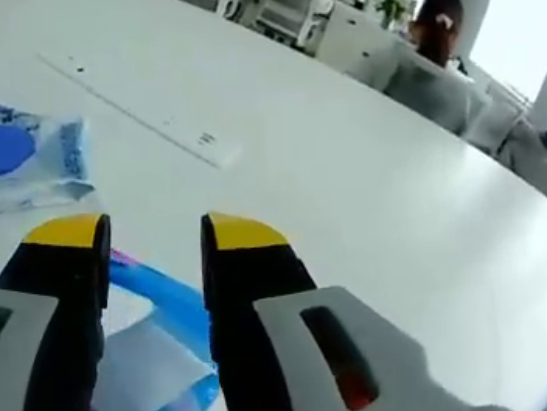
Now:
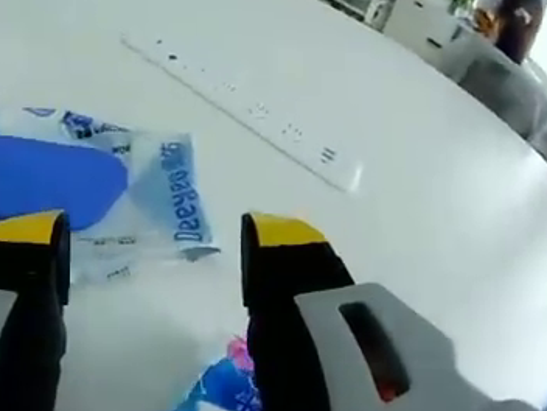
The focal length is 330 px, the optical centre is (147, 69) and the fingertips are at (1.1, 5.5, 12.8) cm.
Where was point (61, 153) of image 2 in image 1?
out of view
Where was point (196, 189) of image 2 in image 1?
[80, 149]
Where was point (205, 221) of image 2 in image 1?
[84, 169]
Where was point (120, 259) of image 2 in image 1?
[23, 188]
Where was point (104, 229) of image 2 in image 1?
[16, 175]
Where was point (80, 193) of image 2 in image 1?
[1, 154]
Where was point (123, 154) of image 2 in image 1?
[34, 131]
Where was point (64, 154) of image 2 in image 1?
out of view
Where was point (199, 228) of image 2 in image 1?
[79, 172]
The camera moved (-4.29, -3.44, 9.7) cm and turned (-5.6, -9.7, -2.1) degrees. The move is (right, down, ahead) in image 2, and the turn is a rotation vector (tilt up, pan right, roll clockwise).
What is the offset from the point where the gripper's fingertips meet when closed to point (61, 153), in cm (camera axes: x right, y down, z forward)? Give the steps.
In image 1: out of view, so can't triangulate
Depth ≈ 21.6 cm
Right of the camera ≈ -5.9 cm
Down from the camera ≈ 5.8 cm
From the fingertips = (right, down, depth) - fingertips = (-5.9, 5.8, 21.6) - (1.1, 5.5, 12.8) = (-7.0, 0.3, 8.8) cm
Between the fingers? no
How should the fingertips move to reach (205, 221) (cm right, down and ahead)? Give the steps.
In image 1: (84, 169)
Lens distortion: too large to triangulate
Depth ≈ 17.5 cm
Right of the camera ≈ 3.4 cm
Down from the camera ≈ 8.8 cm
From the fingertips = (right, down, depth) - fingertips = (3.4, 8.8, 17.5) - (1.1, 5.5, 12.8) = (2.3, 3.3, 4.7) cm
Between the fingers? no
